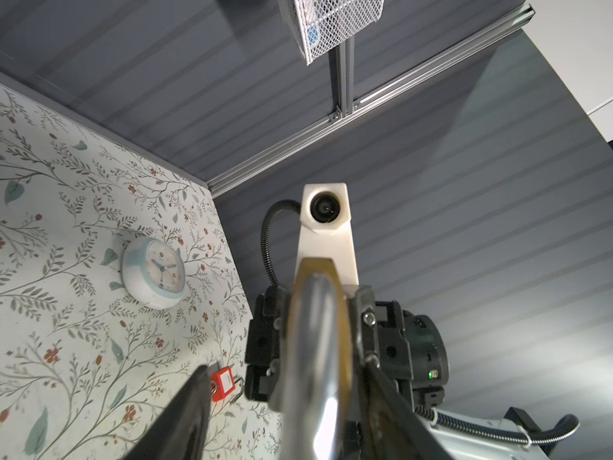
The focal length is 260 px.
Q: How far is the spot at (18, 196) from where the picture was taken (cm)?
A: approx. 25.4 centimetres
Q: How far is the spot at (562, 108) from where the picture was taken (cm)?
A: approx. 67.6 centimetres
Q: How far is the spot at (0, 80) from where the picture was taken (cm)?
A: approx. 28.0 centimetres
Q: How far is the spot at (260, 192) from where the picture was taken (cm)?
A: approx. 79.0 centimetres
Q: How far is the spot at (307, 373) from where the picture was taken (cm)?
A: approx. 7.1 centimetres
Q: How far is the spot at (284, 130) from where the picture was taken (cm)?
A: approx. 72.2 centimetres
